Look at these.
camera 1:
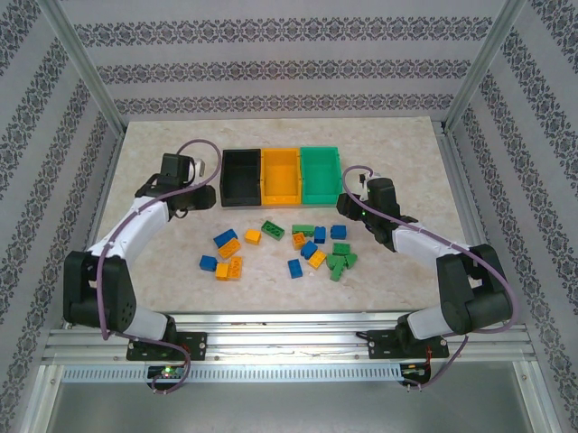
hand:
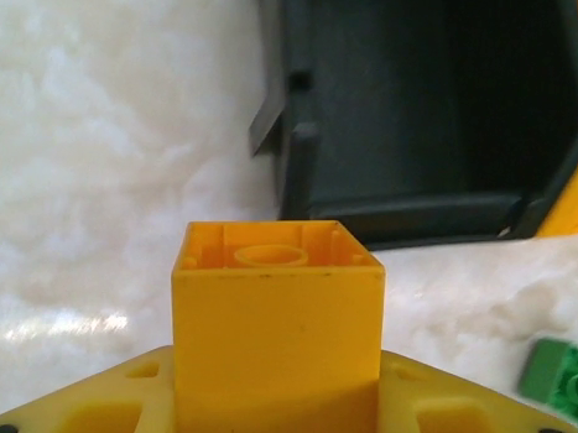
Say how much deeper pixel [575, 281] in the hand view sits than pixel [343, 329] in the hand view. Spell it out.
seven inches
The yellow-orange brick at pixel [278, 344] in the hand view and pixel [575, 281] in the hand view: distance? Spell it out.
ten inches
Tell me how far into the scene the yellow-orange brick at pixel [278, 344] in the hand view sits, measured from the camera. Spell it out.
three inches
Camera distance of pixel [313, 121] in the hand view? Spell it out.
six inches
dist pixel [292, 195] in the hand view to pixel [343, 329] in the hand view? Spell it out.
four inches
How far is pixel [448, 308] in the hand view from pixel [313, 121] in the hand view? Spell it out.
five inches
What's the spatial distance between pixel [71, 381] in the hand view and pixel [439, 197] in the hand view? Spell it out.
seven inches
